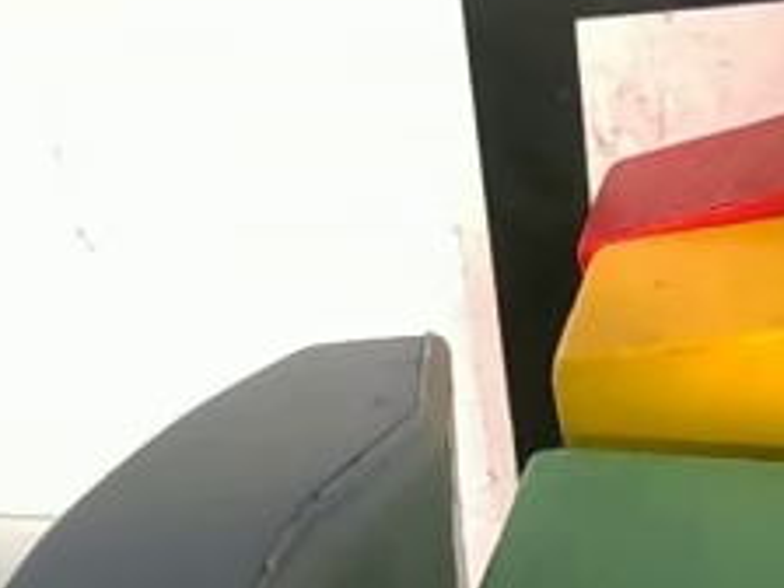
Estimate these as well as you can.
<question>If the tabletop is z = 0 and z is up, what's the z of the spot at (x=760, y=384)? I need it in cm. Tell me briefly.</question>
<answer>Relative to the tabletop, the height of the spot at (x=760, y=384) is 8.2 centimetres.</answer>
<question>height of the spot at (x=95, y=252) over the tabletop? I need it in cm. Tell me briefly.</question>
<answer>Relative to the tabletop, the height of the spot at (x=95, y=252) is 0.0 centimetres.</answer>
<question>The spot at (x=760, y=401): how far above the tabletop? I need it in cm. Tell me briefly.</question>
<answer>The spot at (x=760, y=401) is 8.2 centimetres above the tabletop.</answer>
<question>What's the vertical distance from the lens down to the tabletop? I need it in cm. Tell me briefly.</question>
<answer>The lens's height over the tabletop is 22.5 centimetres.</answer>
